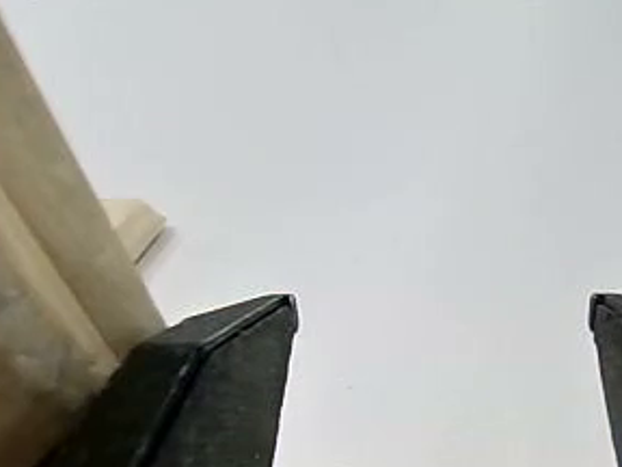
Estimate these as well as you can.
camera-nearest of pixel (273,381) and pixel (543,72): pixel (273,381)
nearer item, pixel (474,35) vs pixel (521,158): pixel (521,158)
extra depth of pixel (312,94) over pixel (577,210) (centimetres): 11.2
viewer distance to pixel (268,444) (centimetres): 9.5
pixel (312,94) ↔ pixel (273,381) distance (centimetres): 28.9
